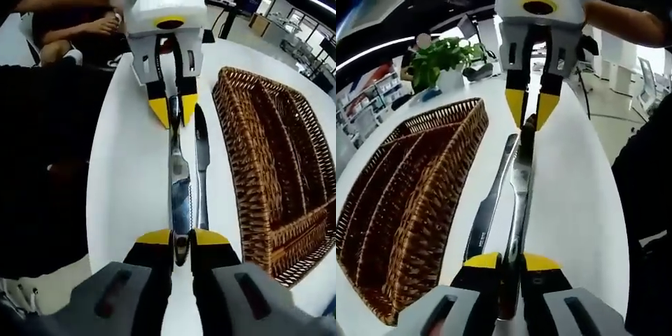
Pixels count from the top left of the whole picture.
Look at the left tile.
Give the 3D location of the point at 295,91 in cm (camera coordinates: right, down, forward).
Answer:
(29.2, -17.6, 21.0)

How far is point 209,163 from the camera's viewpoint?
188mm

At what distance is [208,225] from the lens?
0.163m

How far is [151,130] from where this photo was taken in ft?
0.649

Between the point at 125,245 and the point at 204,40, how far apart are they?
265 millimetres

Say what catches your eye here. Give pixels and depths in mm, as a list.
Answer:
- dark-handled steel table knife (201,163): 187 mm
- wicker tray (278,161): 183 mm

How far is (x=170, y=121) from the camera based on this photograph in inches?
7.57

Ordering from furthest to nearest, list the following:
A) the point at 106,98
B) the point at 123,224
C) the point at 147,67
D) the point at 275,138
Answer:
the point at 106,98, the point at 275,138, the point at 123,224, the point at 147,67

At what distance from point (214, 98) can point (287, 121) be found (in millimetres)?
170

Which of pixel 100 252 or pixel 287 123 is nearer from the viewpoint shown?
pixel 100 252

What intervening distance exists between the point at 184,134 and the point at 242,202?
117mm

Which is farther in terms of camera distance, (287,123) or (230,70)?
(287,123)

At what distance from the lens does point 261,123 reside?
0.701 feet

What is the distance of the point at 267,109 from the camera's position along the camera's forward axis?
193mm

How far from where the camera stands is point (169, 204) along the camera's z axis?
0.169 m

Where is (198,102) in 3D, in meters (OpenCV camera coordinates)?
(0.050, -0.107, 0.221)

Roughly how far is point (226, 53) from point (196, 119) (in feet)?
0.959

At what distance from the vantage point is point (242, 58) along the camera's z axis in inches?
11.96
